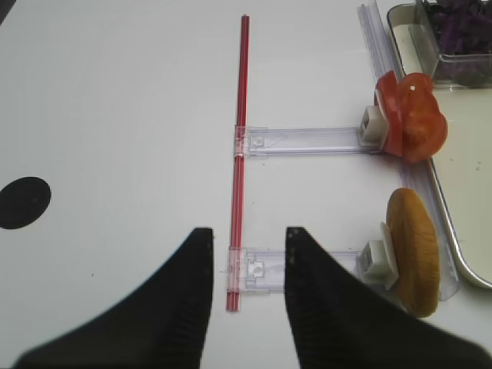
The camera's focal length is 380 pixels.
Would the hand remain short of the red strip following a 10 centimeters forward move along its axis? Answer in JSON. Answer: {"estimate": true}
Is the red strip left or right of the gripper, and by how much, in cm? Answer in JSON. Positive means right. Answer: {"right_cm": -0.7}
